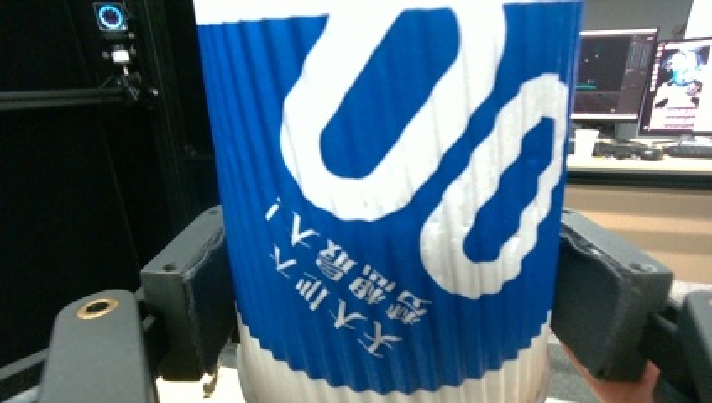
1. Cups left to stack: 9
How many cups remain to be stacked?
9 cups
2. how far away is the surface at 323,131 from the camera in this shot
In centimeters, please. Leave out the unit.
4.8
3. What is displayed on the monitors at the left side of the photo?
The monitors are on the right, not the left.
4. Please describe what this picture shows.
A blue-and-white ribbed cup with white Chinese lettering is positioned between the two dark jaws of a gripper, with computer monitors on a desk in the background at the right and a dark area at the left.
